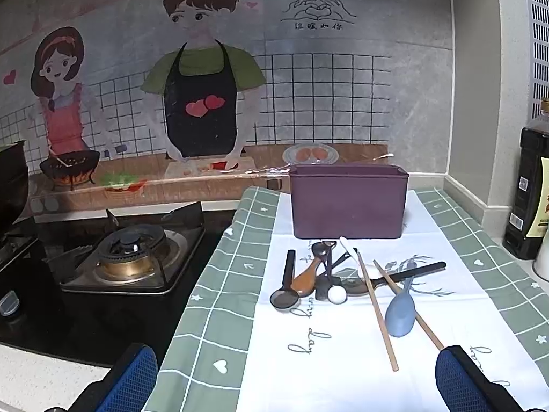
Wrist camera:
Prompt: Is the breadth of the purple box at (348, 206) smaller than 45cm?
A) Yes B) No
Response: A)

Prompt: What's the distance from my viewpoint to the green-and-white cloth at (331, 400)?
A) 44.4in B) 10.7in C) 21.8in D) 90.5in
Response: B)

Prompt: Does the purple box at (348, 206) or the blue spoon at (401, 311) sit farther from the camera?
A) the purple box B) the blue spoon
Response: A)

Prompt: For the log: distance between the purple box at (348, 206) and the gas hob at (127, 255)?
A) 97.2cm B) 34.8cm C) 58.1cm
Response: B)

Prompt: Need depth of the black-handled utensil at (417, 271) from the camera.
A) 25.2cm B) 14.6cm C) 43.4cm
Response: C)

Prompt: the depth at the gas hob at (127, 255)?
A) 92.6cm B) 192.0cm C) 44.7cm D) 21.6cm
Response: C)

